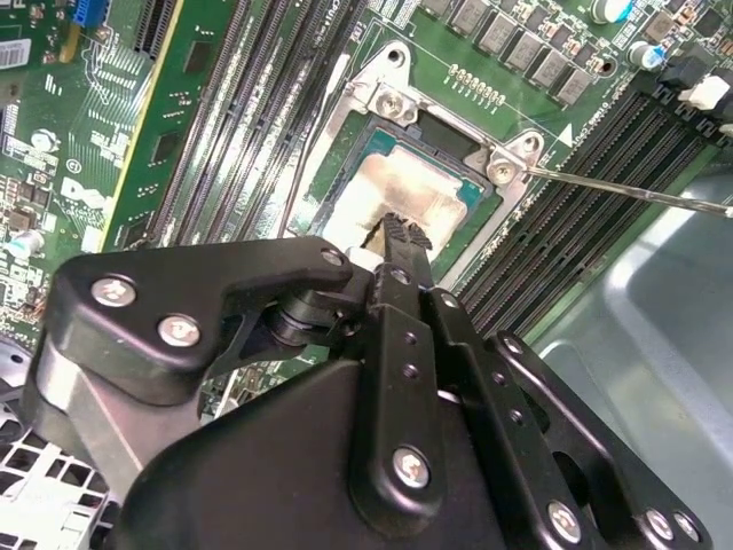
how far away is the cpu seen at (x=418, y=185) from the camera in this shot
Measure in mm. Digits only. 157
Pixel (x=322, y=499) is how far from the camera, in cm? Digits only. 5.9
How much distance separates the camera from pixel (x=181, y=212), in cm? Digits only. 16.9
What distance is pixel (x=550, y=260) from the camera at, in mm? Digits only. 183
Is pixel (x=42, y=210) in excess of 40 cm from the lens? No
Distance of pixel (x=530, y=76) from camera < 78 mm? No
